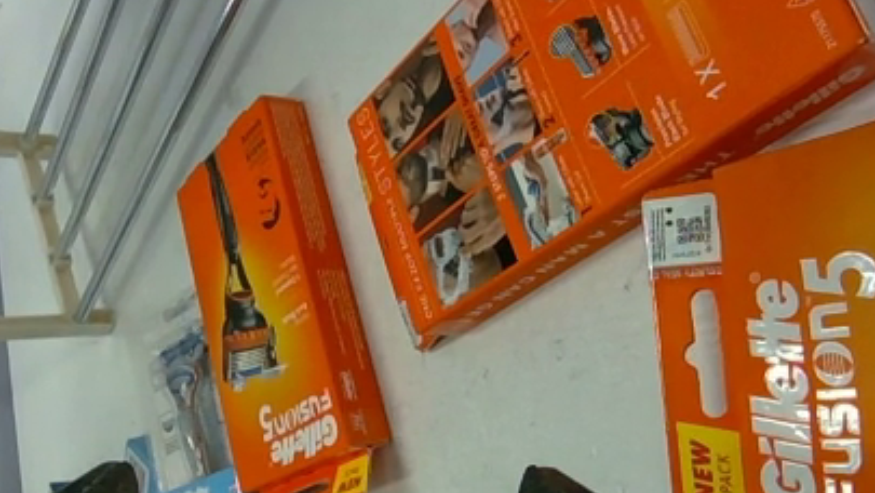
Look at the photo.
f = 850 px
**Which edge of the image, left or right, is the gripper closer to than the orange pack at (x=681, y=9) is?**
left

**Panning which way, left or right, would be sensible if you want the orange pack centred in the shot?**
right

